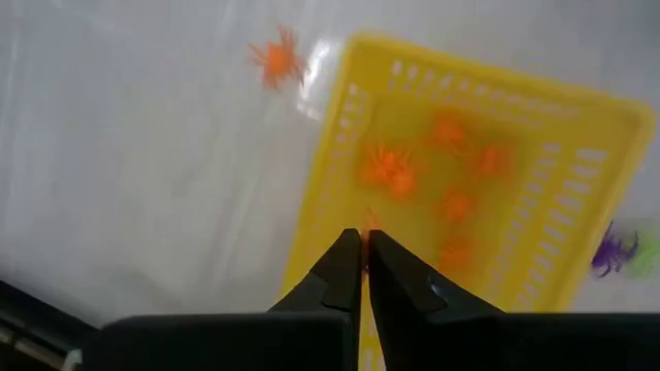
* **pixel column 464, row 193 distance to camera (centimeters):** 17
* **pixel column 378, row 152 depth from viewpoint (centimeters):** 17
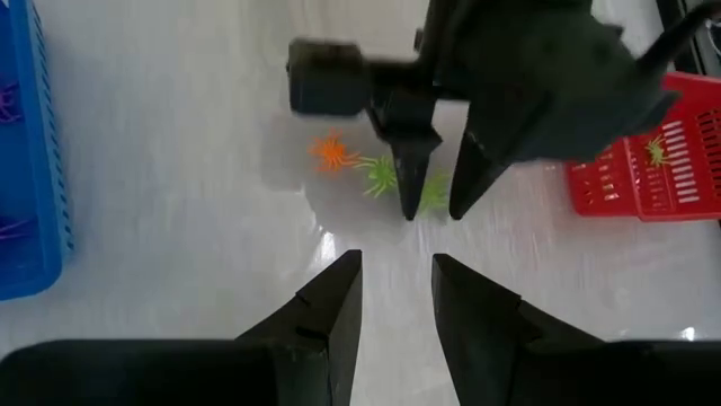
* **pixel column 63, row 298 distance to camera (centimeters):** 17
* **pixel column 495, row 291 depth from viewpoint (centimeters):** 8
